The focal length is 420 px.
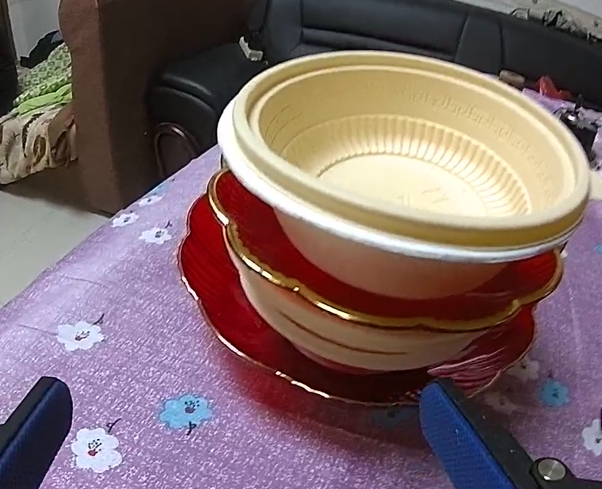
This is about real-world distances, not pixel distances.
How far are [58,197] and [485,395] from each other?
6.160ft

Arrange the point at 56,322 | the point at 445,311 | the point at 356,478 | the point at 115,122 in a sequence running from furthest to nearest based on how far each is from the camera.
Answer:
the point at 115,122 > the point at 56,322 > the point at 356,478 > the point at 445,311

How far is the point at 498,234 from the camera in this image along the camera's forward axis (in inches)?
4.00

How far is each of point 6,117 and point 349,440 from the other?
6.388ft

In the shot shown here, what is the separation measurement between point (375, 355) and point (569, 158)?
0.368ft

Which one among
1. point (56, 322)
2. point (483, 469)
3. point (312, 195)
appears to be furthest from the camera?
point (56, 322)

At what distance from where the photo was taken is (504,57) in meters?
1.30

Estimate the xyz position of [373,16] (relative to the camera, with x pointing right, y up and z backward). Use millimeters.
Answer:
(303, 879, -1422)

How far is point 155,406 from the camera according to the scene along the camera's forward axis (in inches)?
6.96

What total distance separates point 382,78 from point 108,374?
0.21m

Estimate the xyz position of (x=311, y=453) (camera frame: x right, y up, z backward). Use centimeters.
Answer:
(0.7, -9.3, -16.9)

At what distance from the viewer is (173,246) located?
26.4 cm

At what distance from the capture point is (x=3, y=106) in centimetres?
145.7

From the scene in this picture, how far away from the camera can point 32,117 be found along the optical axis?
54.56 inches

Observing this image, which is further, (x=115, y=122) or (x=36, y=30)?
(x=36, y=30)

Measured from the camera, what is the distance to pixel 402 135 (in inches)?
8.37

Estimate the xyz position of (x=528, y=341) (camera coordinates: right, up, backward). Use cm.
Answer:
(11.2, -4.5, -17.6)

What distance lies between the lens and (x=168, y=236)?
27.0 cm

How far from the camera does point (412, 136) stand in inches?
8.35

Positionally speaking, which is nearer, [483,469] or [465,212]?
[483,469]

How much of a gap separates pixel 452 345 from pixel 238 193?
10.6 centimetres

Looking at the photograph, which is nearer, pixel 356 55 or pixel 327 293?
pixel 327 293

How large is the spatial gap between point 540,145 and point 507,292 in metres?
0.07
